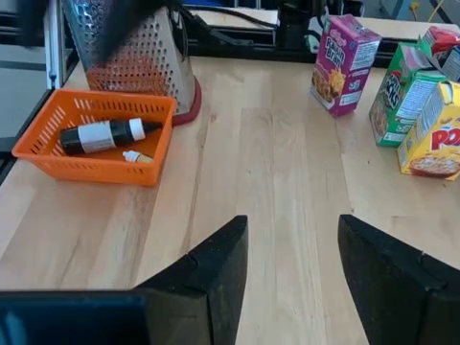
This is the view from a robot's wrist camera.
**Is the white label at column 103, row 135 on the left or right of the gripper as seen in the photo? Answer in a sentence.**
From the hand's current position, the white label at column 103, row 135 is to the left.

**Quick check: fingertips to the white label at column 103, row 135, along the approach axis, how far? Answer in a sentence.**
Ignoring sideways offset, the white label at column 103, row 135 is ahead of the fingertips along the gripper's pointing direction by 27.3 cm.

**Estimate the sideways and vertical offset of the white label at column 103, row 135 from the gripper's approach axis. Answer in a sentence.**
To center the white label at column 103, row 135 on the tool axis, the gripper moves 20.6 cm left and 3.2 cm down.

